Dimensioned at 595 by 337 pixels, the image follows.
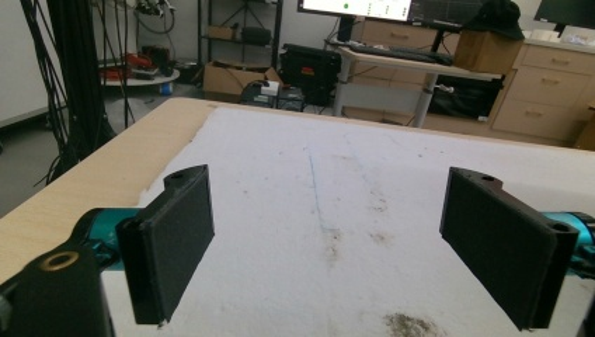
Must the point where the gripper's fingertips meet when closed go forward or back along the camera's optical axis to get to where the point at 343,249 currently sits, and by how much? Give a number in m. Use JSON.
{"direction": "forward", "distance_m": 0.114}

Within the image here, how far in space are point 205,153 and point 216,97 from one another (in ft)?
8.19

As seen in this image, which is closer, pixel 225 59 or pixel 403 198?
pixel 403 198

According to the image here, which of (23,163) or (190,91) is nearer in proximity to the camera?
(23,163)

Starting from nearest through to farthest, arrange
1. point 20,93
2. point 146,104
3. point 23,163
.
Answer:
point 23,163, point 20,93, point 146,104

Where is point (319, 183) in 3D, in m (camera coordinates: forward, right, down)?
(0.313, 0.022, 0.015)

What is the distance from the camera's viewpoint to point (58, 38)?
38.77 inches

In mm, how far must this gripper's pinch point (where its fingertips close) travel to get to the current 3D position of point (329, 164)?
243

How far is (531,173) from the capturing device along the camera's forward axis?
1.375 feet

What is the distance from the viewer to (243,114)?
0.48 meters

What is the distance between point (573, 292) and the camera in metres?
0.22

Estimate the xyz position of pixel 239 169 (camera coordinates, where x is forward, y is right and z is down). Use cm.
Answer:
(31.7, -6.1, 0.1)

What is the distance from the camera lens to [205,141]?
0.37 meters

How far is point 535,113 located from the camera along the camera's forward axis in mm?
2693

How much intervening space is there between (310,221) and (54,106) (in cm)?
105.8

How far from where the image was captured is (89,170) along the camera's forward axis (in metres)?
0.29

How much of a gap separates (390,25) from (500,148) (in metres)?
2.28

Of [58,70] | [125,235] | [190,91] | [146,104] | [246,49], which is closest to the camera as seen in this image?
[125,235]

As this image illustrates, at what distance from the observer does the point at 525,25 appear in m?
2.73

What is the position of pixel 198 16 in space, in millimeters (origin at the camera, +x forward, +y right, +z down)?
(2957, -968, -1489)

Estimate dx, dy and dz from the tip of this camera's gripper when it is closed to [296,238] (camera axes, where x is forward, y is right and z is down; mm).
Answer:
(119, -10, 45)

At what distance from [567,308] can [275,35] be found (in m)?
3.13

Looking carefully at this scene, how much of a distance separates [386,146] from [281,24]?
2979 mm

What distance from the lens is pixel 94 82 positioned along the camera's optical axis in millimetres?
1077

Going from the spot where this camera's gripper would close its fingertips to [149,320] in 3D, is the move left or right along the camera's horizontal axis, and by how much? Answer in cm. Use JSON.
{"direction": "left", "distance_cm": 4.3}

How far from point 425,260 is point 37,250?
0.27 meters
